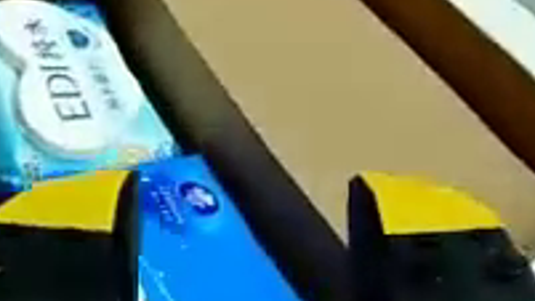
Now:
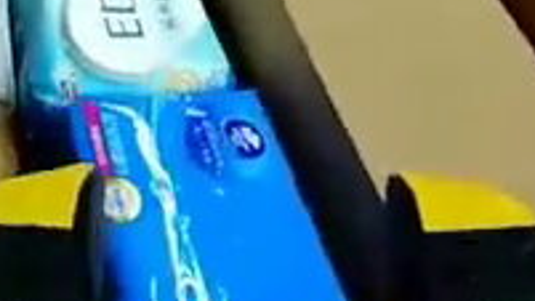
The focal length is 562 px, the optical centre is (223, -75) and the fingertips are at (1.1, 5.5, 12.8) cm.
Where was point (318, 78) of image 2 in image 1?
[257, 137]
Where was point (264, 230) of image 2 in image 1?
[233, 277]
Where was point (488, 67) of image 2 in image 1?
[414, 116]
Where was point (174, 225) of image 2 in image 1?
[149, 279]
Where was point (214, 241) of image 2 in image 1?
[188, 289]
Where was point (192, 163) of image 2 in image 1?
[155, 224]
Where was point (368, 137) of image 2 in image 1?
[312, 182]
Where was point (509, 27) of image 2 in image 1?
[430, 78]
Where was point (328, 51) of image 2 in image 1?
[262, 113]
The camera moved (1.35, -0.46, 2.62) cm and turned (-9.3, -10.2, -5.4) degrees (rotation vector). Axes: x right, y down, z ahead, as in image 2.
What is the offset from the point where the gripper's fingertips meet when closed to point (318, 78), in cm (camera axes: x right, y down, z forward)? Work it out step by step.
Match in image 1: (257, 137)
Lens distortion: too large to triangulate
Depth by eye ≈ 23.6 cm
Right of the camera ≈ 4.1 cm
Down from the camera ≈ 6.6 cm
From the fingertips = (right, down, depth) - fingertips = (4.1, 6.6, 23.6) - (1.1, 5.5, 12.8) = (3.0, 1.1, 10.8) cm
Between the fingers? no
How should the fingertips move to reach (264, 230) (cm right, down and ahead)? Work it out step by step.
Match in image 1: (233, 277)
Lens distortion: too large to triangulate
Depth by eye ≈ 20.2 cm
Right of the camera ≈ 1.7 cm
Down from the camera ≈ 12.3 cm
From the fingertips = (right, down, depth) - fingertips = (1.7, 12.3, 20.2) - (1.1, 5.5, 12.8) = (0.6, 6.8, 7.4) cm
Between the fingers? no
